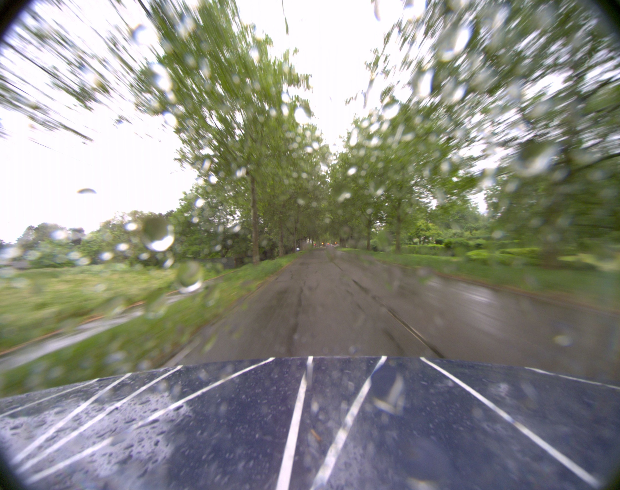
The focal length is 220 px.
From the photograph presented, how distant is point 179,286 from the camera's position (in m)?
16.1

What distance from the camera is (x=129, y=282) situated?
56.1ft

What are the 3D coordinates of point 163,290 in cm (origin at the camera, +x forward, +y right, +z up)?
(1476, -1006, -294)

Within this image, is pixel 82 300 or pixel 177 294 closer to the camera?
pixel 82 300

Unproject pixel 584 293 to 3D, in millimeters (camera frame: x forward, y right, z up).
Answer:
(5077, 6378, -1070)

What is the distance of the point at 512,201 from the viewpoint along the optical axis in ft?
50.6

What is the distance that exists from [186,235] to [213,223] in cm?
485

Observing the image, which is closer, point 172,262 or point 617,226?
point 617,226

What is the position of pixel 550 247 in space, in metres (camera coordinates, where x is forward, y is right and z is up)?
(8.62, 9.45, 0.01)

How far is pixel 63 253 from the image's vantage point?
1519 inches

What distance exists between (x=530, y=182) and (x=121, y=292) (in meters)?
24.2

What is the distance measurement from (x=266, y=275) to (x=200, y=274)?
14.7 metres

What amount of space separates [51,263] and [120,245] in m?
14.8

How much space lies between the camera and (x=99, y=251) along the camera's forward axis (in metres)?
56.2

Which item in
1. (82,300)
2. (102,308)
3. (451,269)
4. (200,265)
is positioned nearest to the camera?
(451,269)

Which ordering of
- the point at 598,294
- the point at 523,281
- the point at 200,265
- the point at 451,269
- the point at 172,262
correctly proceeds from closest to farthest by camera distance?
the point at 598,294 < the point at 523,281 < the point at 451,269 < the point at 200,265 < the point at 172,262

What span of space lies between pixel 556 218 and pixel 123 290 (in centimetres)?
2176

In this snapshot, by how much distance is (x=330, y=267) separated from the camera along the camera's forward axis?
15032 mm

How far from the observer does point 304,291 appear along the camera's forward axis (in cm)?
792

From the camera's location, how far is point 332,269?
1387cm

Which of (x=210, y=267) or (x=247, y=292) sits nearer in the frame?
(x=247, y=292)

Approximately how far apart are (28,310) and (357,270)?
54.0ft

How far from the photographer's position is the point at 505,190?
52.2 feet
